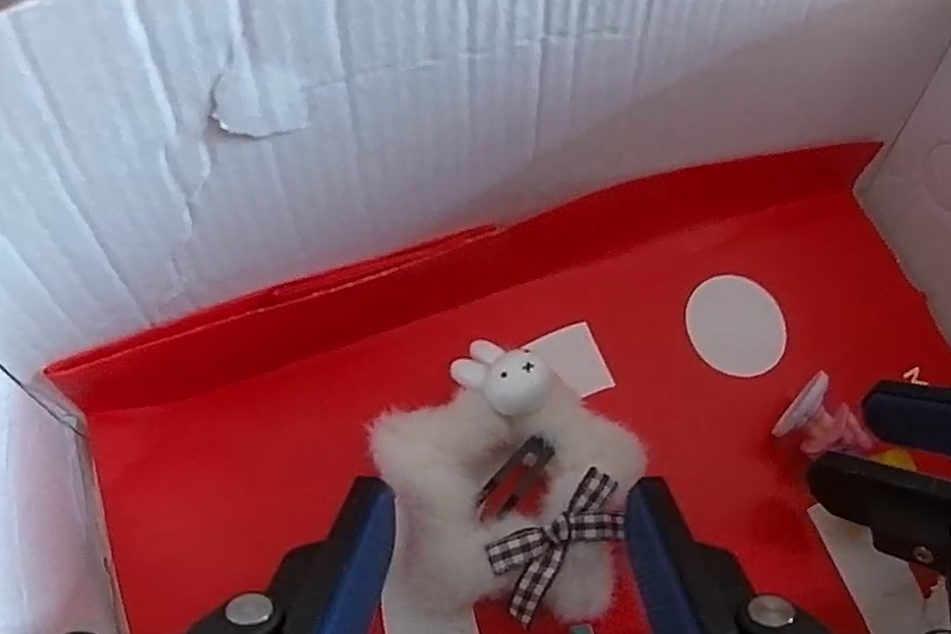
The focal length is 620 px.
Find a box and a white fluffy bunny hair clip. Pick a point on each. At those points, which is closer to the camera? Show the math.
Box: at (138, 179), depth ≈ 9.6 cm
White fluffy bunny hair clip: at (516, 380), depth ≈ 13.5 cm
Depths: 9.6 < 13.5
Closer to the camera: box
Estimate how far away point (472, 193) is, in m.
0.138
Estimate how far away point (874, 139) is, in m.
0.178
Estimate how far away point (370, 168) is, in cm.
12.1
